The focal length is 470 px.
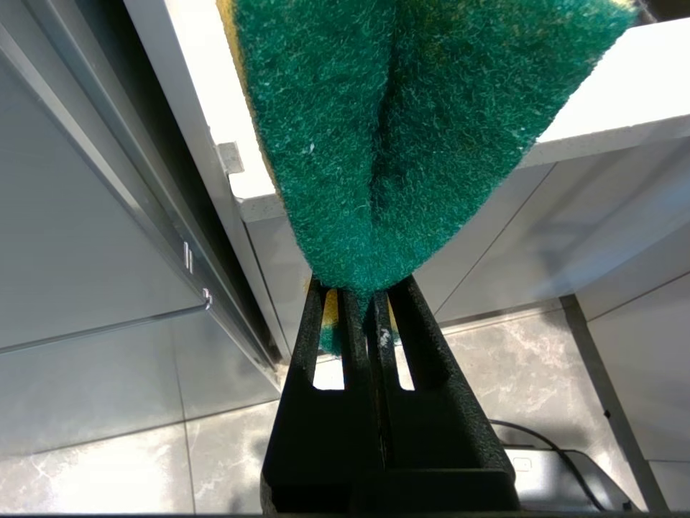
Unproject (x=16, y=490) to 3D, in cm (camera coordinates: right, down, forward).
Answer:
(-70.9, 49.9, 95.5)

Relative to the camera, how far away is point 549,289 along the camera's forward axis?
96.4 centimetres

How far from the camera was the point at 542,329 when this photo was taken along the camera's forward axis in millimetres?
1060

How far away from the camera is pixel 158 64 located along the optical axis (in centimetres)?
24.9

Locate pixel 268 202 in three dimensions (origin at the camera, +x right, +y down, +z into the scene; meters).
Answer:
(-0.061, -0.045, 0.371)

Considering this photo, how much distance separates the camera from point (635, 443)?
3.275ft

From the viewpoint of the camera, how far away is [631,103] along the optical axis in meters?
0.405

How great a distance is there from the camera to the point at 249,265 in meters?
0.492

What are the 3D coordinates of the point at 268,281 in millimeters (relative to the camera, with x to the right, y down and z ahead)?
(-90, 27, 545)

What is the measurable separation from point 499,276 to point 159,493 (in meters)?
0.834

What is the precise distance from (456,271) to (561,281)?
346mm

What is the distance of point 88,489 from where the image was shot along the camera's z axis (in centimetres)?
96.9

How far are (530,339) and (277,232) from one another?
804mm

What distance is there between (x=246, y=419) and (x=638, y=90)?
0.950 m

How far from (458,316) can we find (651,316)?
13.74 inches

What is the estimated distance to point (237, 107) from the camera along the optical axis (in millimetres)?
342

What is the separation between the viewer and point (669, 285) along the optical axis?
2.773 feet
